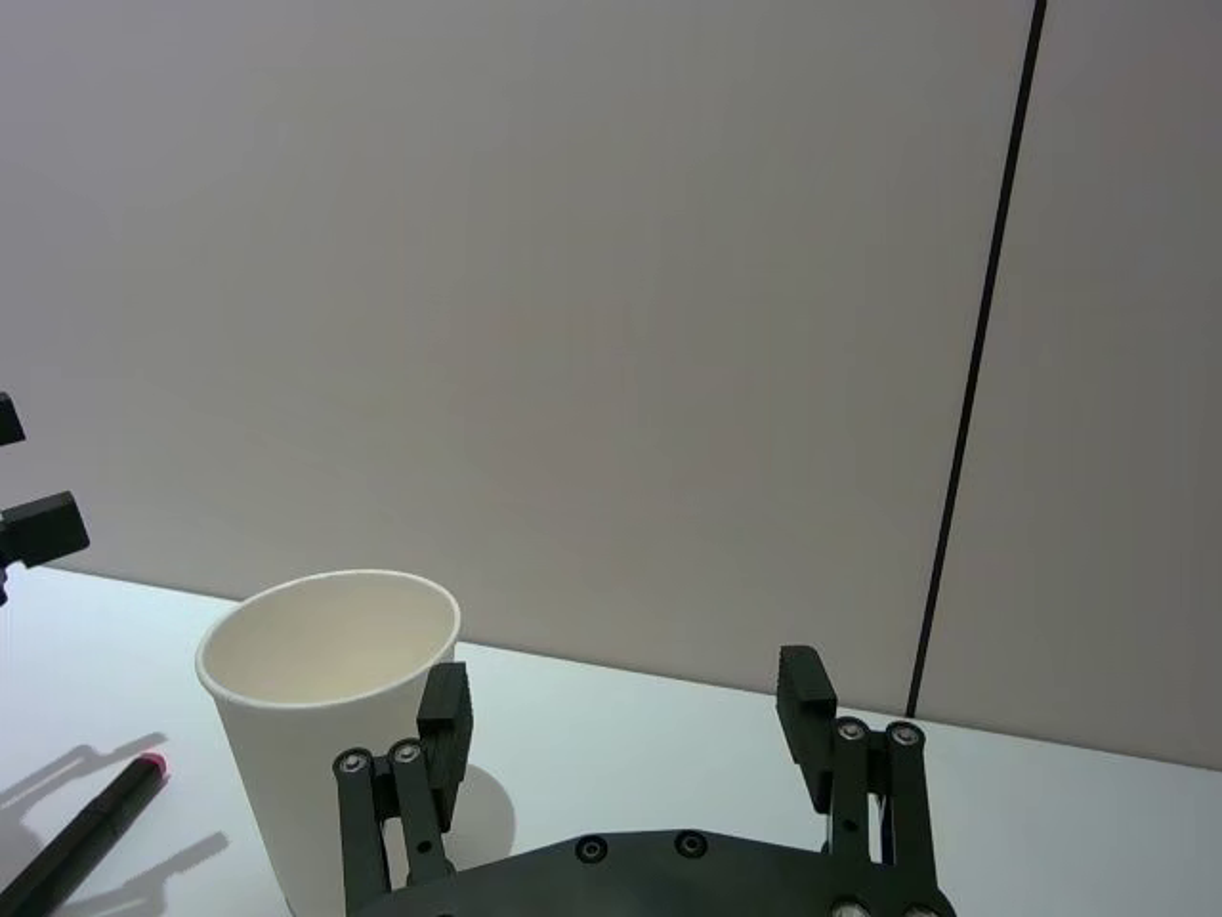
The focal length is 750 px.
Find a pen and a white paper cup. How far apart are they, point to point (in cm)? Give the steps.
Pen: at (79, 849), depth ≈ 30.1 cm
White paper cup: at (312, 669), depth ≈ 30.1 cm
Offset across the image ≈ 12.0 cm
Depth offset = 30.1 - 30.1 = 0.0 cm
Distance = √(offset across the image² + depth offset²) = √(12.0² + 0.0²) = 12.0 cm
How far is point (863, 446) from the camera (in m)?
0.348
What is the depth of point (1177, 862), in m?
0.325
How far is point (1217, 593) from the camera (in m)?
0.328
